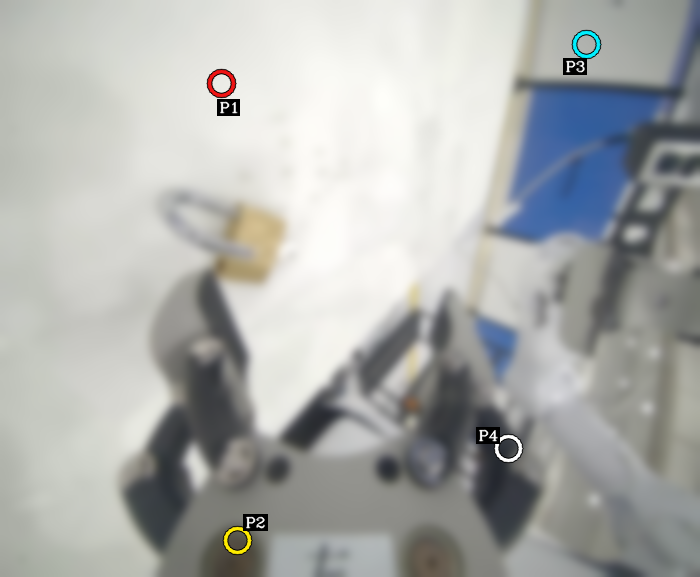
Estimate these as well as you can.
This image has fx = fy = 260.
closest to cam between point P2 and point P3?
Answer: Measured from the camera, the closer of point P2 and point P3 is point P2.
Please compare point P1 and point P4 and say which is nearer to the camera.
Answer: For point P1 versus point P4, closer to the camera is point P4.
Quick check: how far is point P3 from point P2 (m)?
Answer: The direct distance between point P3 and point P2 works out to 2.887 m.
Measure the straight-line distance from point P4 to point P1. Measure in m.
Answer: Measured in 3D, the distance from point P4 to point P1 is 0.188 m.
